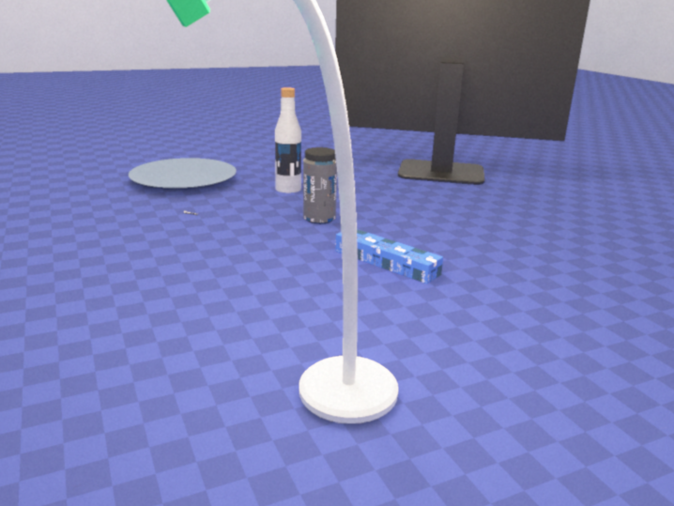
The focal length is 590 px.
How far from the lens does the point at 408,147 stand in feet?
5.948

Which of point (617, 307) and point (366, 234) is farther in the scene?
point (366, 234)

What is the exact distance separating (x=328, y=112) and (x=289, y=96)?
1027 millimetres

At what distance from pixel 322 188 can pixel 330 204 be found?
0.040m

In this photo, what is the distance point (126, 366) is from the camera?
2.407 feet

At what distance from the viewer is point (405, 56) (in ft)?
4.809

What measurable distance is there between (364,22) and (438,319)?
35.07 inches

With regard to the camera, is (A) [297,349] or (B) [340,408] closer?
(B) [340,408]

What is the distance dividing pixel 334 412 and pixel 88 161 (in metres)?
1.221

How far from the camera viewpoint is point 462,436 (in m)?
0.635

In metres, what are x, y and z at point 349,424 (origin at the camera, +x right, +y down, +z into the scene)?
(0.014, 0.187, 0.647)

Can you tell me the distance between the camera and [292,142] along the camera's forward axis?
1334 millimetres

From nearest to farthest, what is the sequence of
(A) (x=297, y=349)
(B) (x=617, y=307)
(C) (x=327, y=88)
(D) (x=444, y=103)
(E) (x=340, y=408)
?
1. (C) (x=327, y=88)
2. (E) (x=340, y=408)
3. (A) (x=297, y=349)
4. (B) (x=617, y=307)
5. (D) (x=444, y=103)

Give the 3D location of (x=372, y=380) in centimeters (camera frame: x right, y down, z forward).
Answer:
(4.1, 14.8, 69.1)

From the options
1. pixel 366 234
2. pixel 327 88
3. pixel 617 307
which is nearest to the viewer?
pixel 327 88

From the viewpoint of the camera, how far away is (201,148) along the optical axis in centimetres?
173.3

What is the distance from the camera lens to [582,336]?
2.719ft

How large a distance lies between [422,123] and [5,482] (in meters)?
1.228

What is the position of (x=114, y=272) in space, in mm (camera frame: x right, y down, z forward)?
(-363, 32, 972)

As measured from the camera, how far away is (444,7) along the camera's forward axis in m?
1.405

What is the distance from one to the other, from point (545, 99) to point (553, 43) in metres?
0.129

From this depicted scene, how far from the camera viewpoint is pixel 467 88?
1.467 m

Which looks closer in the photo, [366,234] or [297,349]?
[297,349]
